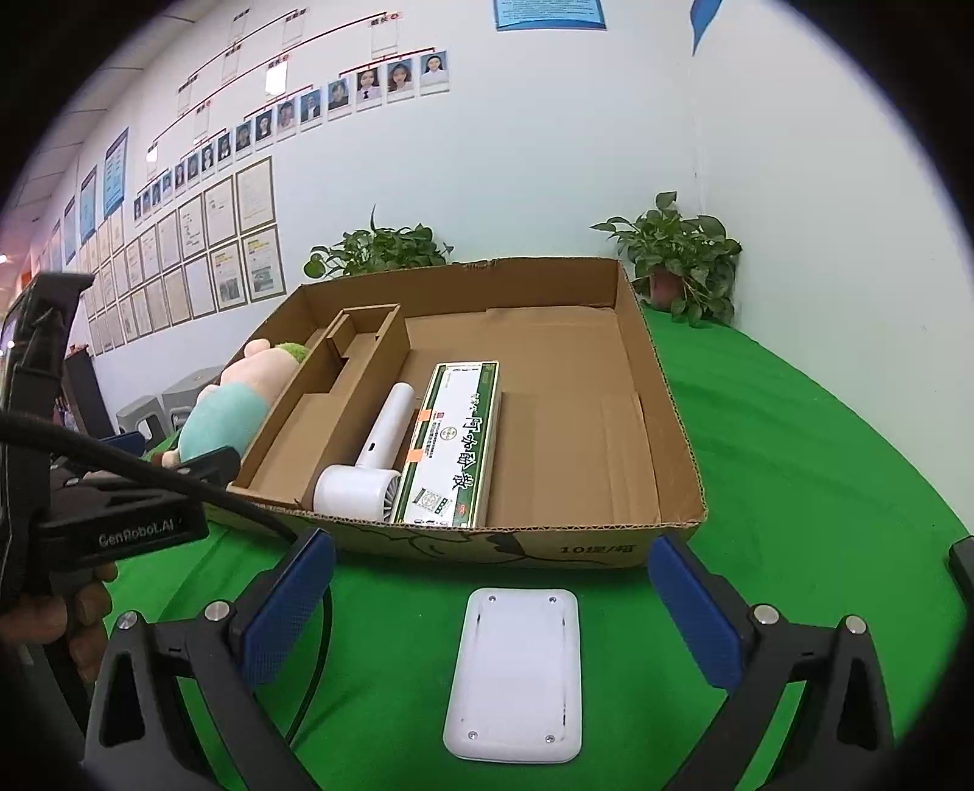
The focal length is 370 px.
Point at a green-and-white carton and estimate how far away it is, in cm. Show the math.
Pixel: (456, 445)
Edges: (413, 438), (493, 448)
Size in the image = √((493 − 413)² + (448 − 438)²) = 81 px
True size ≈ 6.2 cm
Depth = focal length × true size ÷ size in the image = 370 × 6.2 ÷ 81 = 28.3 cm
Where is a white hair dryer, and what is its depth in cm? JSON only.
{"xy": [371, 463], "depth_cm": 27.1}
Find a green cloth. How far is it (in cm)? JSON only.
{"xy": [791, 463], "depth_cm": 29.8}
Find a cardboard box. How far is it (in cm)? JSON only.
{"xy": [633, 396], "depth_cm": 33.3}
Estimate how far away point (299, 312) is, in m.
0.471
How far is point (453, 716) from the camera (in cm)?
13.3
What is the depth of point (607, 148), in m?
0.960
